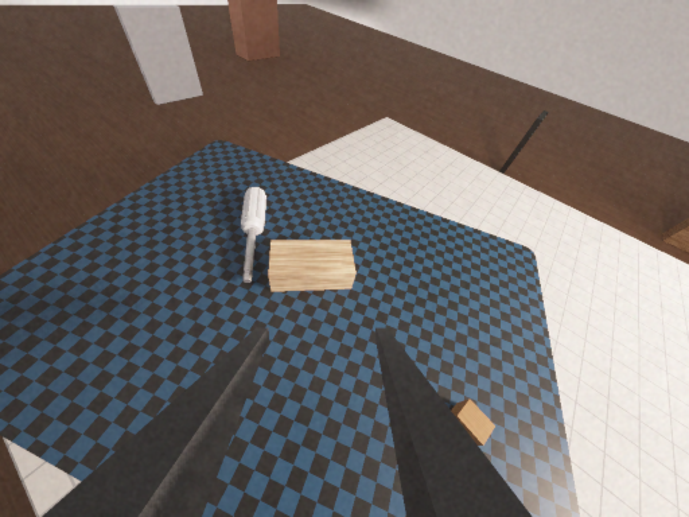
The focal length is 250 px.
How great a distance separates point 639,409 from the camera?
230 millimetres

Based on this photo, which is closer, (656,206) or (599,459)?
(599,459)

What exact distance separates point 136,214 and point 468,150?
6.980 ft

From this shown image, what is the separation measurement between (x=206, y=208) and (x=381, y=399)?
0.943 ft

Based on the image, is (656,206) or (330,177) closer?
(330,177)

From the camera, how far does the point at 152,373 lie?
19.4 centimetres

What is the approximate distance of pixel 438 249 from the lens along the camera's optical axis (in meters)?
0.319

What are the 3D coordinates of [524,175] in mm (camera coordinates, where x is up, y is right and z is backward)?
(585, 1269, -1757)

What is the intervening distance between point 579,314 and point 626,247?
0.660 ft

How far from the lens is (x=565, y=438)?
0.207 metres

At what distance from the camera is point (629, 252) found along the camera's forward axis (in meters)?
0.373

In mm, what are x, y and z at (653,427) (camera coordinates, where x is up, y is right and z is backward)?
(-151, 276, -223)

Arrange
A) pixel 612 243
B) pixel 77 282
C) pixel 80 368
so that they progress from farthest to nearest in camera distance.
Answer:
pixel 612 243
pixel 77 282
pixel 80 368

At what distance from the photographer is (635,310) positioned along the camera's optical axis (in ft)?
1.000

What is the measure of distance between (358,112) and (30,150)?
76.66 inches

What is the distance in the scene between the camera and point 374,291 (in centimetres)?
26.8

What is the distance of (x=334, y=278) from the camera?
0.802ft
